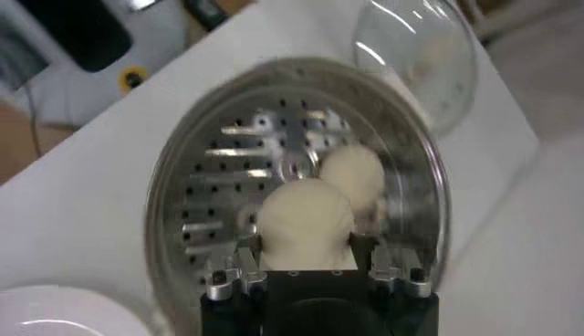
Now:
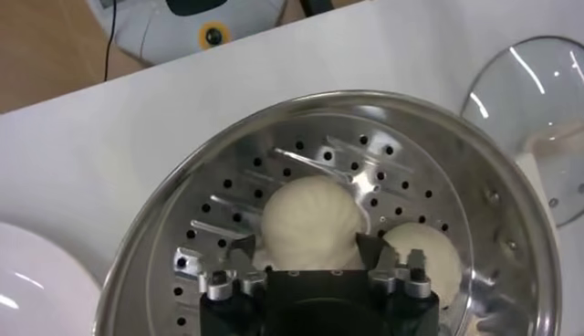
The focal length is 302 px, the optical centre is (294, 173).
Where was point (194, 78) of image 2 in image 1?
[138, 112]
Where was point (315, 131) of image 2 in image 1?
[246, 107]
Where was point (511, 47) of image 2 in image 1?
[372, 1]
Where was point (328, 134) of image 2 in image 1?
[257, 106]
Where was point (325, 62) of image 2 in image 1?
[237, 63]
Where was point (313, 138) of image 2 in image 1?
[246, 112]
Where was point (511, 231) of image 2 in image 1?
[399, 123]
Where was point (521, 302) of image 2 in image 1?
[424, 167]
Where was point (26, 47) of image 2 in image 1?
out of view
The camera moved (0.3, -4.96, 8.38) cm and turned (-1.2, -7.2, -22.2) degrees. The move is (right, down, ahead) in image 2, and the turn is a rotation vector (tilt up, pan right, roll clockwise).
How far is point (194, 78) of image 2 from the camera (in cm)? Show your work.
Same point in image 1: (138, 112)
Lens distortion: small
With the camera's turn undone = (138, 112) rotated by (1.2, 7.2, 22.2) degrees = (215, 63)
Disparity in x = 215 - 194 = 21 px
Pixels from centre = 215 - 294 = -79 px
Depth = (focal length · move right - pixels from centre · move ahead) / disparity = (302 · 0.3 - (-79) · 8.38) / 21 = (90.6 - (-662.02)) / 21 = 752.62 / 21 = 35.8 cm
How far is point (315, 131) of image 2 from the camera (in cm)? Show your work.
Same point in image 1: (246, 107)
Lens distortion: small
With the camera's turn undone = (246, 107) rotated by (1.2, 7.2, 22.2) degrees = (313, 95)
Disparity in y = 95 - 131 = -36 px
Pixels from centre = 95 - 173 = -78 px
Depth = (focal length · move down - pixels from centre · move ahead) / disparity = (302 · (-4.96) - (-78) · 8.38) / (-36) = (-1497.92 - (-653.64)) / (-36) = -844.28 / (-36) = 23.5 cm
